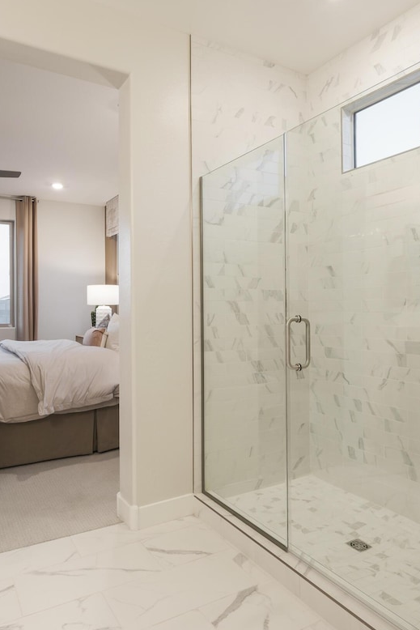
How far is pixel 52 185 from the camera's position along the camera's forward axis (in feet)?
19.5

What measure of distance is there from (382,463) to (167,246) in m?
1.59

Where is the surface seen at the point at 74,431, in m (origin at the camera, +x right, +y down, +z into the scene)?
(-1.07, 0.91, 3.65)

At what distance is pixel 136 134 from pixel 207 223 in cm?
62

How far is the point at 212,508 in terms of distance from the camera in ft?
8.21

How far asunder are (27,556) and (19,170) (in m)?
4.44

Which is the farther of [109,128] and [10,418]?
[109,128]

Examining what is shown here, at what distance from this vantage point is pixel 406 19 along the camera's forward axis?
8.08 feet

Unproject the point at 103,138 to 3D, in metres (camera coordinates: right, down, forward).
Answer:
(-1.03, -1.72, 4.46)

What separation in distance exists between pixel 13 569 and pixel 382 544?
1.63 m

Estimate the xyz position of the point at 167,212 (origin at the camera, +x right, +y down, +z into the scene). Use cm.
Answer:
(-24, -57, 256)

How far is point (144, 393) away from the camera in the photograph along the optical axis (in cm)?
249

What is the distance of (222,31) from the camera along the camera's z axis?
2637 mm

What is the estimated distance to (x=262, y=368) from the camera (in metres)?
2.48

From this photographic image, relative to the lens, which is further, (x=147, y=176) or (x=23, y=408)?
(x=23, y=408)

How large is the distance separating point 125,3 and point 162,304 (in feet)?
5.17

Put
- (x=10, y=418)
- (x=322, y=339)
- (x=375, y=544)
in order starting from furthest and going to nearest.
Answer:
1. (x=10, y=418)
2. (x=322, y=339)
3. (x=375, y=544)

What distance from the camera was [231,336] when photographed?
2.60m

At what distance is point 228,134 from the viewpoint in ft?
9.09

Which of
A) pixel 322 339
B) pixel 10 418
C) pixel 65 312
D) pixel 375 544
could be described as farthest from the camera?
pixel 65 312

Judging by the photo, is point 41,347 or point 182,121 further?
point 41,347

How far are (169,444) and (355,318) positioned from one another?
3.98 ft

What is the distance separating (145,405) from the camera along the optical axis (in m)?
2.50
